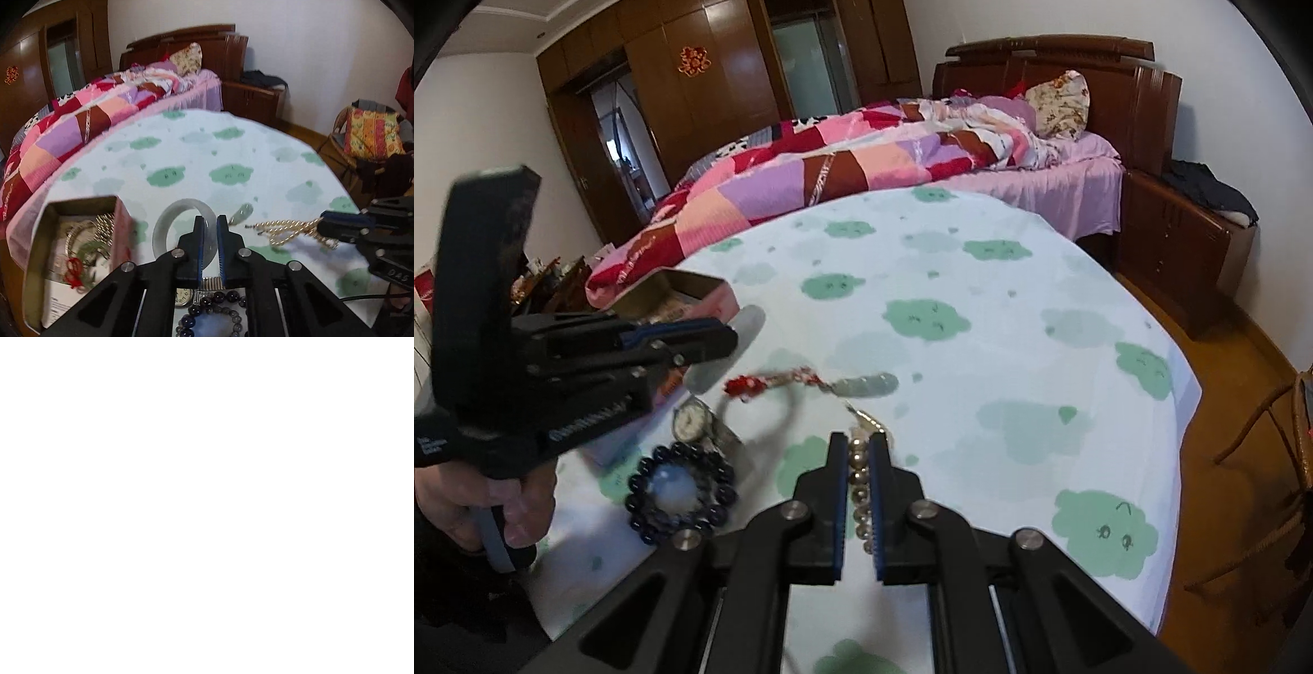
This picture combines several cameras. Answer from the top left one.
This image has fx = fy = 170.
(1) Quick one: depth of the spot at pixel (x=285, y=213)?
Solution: I'd estimate 0.208 m.
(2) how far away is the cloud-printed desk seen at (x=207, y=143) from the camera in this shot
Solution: 0.334 m, roughly.
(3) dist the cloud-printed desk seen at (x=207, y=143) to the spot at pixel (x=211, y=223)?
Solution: The distance is about 0.234 m.
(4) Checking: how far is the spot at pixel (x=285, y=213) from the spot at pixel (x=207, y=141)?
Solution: That's roughly 0.207 m.
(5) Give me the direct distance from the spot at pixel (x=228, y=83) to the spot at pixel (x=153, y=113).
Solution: Roughly 0.817 m.
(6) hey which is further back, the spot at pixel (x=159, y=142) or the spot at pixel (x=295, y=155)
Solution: The spot at pixel (x=159, y=142), by depth.
